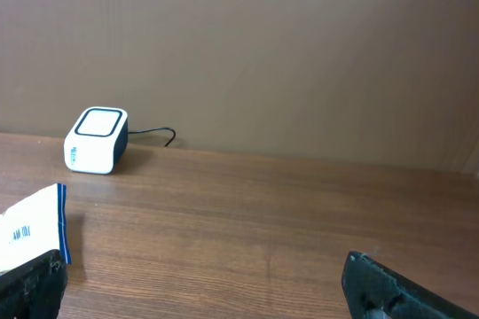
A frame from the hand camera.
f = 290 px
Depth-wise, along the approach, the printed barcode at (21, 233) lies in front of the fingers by 6.6in.
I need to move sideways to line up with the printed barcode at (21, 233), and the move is 7.6in left.
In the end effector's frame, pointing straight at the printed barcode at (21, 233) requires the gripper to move down.
